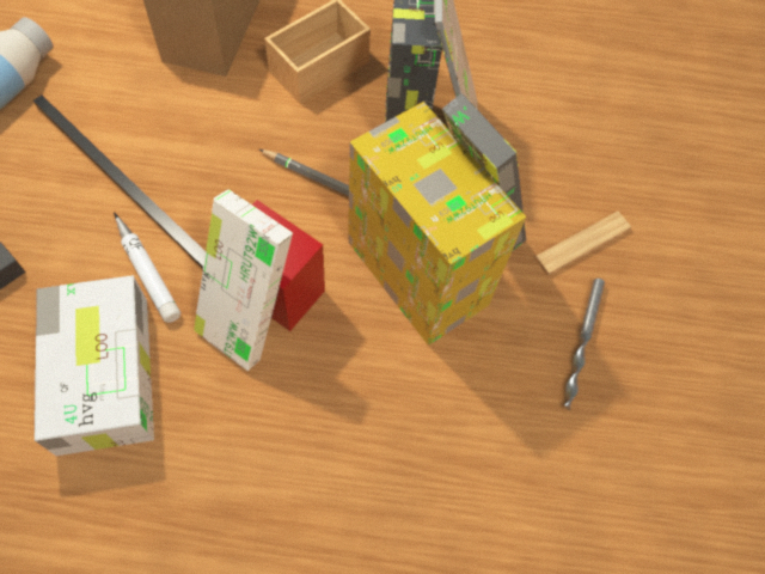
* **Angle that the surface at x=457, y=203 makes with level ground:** 0 deg
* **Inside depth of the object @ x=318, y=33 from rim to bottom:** 3 cm
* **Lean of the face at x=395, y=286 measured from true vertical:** 0 deg
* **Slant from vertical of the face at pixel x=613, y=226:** 89 deg
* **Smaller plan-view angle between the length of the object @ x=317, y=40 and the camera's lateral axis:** 40 deg
